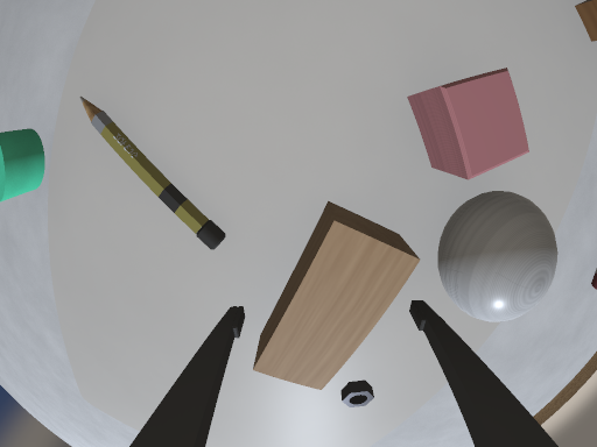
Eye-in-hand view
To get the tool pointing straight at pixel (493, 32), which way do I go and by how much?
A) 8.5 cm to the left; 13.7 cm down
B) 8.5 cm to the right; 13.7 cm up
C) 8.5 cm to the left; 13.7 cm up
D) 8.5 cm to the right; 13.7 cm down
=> B)
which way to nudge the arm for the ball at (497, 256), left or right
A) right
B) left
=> A)
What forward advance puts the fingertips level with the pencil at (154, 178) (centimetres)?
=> 1.3 cm
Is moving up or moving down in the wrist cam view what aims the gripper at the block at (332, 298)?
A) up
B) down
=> A)
